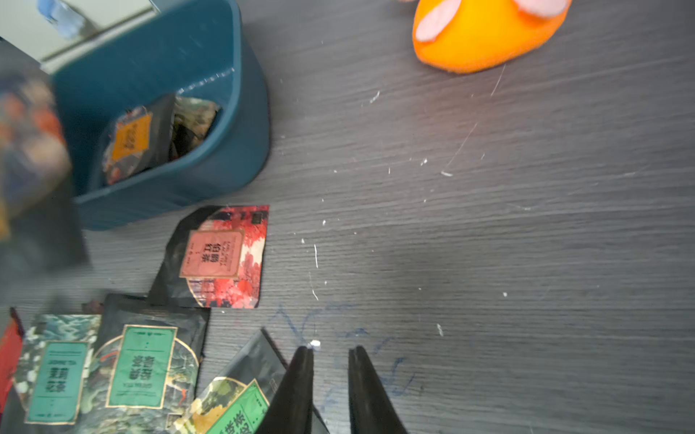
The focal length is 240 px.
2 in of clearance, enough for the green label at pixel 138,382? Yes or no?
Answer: yes
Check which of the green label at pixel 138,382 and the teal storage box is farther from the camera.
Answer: the teal storage box
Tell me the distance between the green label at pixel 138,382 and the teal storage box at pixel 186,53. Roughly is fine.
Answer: about 11 in
